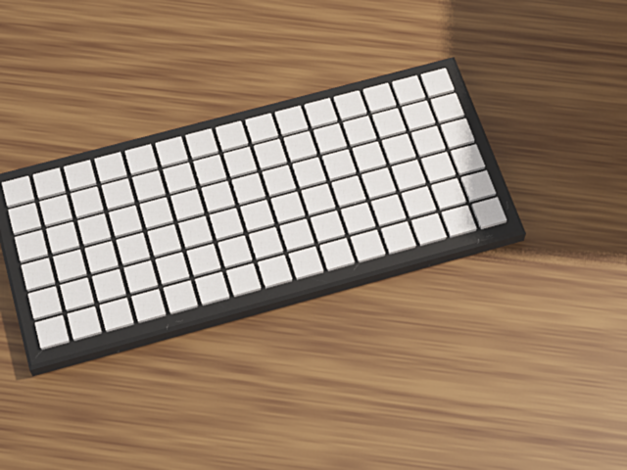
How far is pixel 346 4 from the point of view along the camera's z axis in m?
0.950

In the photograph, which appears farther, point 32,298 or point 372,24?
point 372,24

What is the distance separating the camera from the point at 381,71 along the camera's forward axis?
92.7 cm

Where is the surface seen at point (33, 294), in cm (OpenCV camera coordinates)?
(-16.2, 3.4, 84.0)

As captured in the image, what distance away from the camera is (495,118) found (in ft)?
2.993

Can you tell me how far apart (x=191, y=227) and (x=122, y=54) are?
0.468 feet

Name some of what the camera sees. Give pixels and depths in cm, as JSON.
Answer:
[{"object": "keyboard", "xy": [249, 213], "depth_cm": 86.4}]

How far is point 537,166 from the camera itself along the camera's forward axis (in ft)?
2.944

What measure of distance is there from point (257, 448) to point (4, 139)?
25.7cm

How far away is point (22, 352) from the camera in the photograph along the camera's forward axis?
843mm

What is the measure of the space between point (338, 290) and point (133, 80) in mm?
196

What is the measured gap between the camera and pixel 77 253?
2.795 feet

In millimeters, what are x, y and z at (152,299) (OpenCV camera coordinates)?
(-93, 37, 839)

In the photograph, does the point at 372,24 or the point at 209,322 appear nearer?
the point at 209,322

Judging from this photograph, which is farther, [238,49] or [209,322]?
[238,49]

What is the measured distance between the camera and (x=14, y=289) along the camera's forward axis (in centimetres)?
84.5

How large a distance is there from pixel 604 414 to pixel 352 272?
16.6 cm

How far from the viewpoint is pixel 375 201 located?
0.868 m
